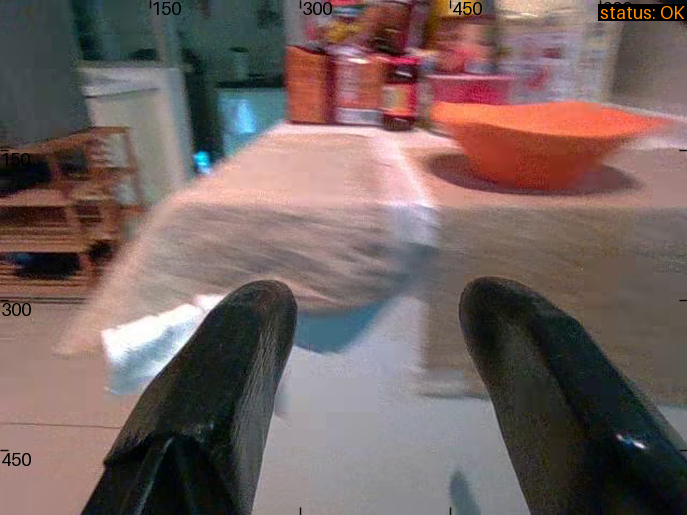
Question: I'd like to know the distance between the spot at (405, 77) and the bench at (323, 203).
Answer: approx. 0.411m

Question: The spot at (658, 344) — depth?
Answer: approx. 0.383m

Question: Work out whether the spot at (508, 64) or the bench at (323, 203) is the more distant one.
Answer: the spot at (508, 64)

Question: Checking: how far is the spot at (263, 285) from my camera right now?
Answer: approx. 0.094m

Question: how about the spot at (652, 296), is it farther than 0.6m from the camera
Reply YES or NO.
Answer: NO

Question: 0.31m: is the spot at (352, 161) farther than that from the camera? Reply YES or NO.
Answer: YES

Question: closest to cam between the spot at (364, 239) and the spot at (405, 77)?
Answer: the spot at (364, 239)

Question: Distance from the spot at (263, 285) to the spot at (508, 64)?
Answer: approx. 0.673m

